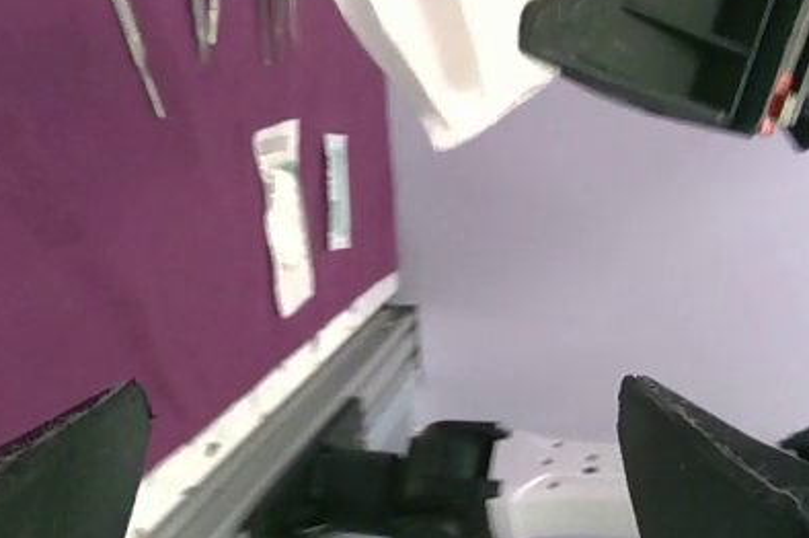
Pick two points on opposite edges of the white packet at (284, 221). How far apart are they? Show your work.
Real size ≈ 13.2 cm
Opposite edges: (275, 125), (294, 313)
Size in the image = √((294 − 275)² + (313 − 125)²) = 189 px
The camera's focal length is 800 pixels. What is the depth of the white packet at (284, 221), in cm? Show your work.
Distance = focal length × real size / size in the image = 800 × 13.2 / 189 = 55.9 cm
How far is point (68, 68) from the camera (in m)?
0.350
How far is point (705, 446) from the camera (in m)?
0.107
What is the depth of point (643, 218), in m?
0.780
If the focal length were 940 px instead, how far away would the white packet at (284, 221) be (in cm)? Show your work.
Distance = focal length × real size / size in the image = 940 × 13.2 / 189 = 65.7 cm
